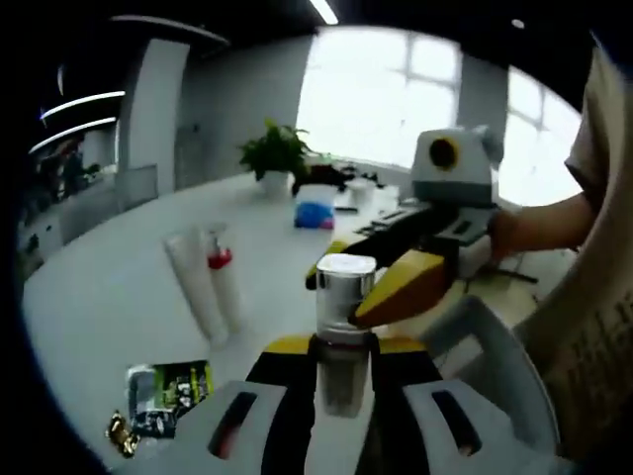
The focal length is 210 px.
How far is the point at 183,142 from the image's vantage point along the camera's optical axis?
2.297m

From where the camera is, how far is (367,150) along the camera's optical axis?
83.39 inches

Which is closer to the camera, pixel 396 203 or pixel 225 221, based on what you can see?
pixel 225 221

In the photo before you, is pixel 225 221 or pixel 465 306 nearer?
pixel 465 306

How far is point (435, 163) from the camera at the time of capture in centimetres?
15.2

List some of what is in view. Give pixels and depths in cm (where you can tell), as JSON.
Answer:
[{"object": "blue-and-white box", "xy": [315, 213], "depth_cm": 66.2}, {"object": "red collar", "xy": [220, 259], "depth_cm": 23.8}, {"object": "small gold packet", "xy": [124, 435]}, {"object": "green sachet", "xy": [173, 391]}, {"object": "clear cap", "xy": [343, 289]}, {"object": "potted plant", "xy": [275, 153], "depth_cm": 83.5}]

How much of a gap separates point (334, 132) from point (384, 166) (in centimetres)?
67.5

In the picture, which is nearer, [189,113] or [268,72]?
[268,72]

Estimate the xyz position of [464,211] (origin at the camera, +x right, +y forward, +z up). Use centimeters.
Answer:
(9.8, 14.0, 2.5)

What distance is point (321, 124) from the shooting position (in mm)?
2068

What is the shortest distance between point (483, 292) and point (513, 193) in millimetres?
1246

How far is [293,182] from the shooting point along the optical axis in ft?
3.498

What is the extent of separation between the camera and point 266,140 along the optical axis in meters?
0.858

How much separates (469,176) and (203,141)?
3.269 metres

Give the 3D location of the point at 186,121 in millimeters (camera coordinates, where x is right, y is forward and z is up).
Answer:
(-2294, 2168, 1864)

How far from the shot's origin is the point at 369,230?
0.474 ft

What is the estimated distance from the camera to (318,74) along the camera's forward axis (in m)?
1.809

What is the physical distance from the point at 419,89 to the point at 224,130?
245.8 centimetres
